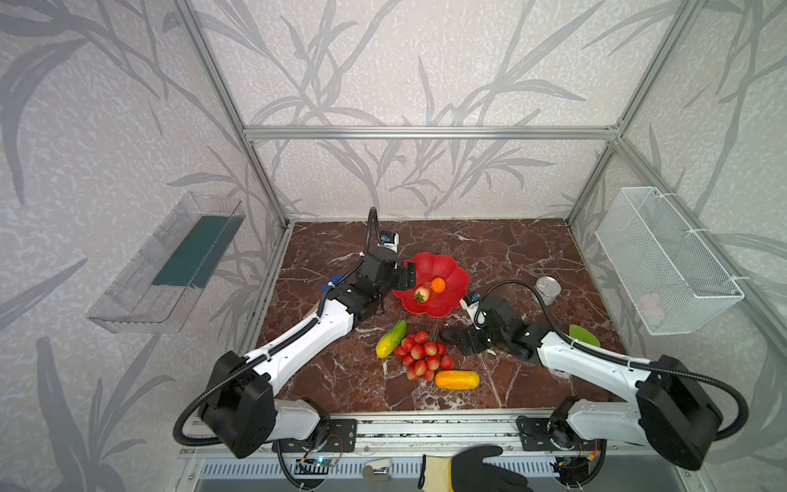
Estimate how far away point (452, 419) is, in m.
0.788
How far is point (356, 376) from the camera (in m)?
0.851
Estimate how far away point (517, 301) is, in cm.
100.5
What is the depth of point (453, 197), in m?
1.200
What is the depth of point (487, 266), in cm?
109.7
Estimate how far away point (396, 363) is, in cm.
87.3
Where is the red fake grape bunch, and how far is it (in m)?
(420, 358), 0.827 m
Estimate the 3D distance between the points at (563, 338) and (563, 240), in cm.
70.4
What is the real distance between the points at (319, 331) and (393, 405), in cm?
42.3
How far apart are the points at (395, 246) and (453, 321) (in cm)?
36.6
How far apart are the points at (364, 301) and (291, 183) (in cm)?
74.9
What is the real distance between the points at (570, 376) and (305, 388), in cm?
74.2
